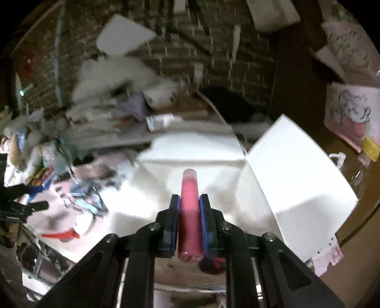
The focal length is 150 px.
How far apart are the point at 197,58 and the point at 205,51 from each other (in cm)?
4.6

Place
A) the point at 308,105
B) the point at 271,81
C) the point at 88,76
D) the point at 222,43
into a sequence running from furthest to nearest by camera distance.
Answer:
1. the point at 271,81
2. the point at 222,43
3. the point at 88,76
4. the point at 308,105

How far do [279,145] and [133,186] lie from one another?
0.589 feet

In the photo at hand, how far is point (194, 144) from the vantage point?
209 mm

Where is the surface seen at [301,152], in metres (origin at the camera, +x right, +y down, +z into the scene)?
(0.098, -0.007, 0.101)

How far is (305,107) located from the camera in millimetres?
326

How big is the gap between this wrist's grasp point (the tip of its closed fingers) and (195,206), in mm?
20

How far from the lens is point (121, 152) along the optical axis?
40.8 centimetres

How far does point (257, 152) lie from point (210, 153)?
0.061 meters

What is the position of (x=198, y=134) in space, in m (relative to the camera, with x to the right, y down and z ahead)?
(0.014, -0.044, 0.246)

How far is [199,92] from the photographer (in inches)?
17.84

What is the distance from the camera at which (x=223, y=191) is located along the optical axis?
22.2cm

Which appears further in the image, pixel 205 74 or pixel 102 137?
pixel 205 74

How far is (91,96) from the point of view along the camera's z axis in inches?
15.08

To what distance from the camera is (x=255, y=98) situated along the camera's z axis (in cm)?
60.3

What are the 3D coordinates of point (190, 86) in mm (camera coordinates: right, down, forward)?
(3, -324, 577)

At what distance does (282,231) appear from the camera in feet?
0.300

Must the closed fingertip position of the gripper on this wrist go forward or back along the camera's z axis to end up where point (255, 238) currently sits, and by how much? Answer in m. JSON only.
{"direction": "back", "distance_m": 0.058}

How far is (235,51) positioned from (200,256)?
2.311 feet

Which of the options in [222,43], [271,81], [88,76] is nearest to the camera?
[88,76]

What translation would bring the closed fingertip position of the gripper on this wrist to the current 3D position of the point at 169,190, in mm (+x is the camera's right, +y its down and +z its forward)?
(-35, 14, 109)

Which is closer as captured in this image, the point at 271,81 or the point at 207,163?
the point at 207,163

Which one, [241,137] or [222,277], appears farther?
[241,137]

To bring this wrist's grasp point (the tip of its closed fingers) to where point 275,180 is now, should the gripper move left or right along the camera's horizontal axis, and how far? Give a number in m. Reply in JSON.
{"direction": "right", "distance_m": 0.080}

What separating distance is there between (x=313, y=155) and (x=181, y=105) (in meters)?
0.350

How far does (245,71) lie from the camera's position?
1.766 feet

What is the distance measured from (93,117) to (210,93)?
1.254ft
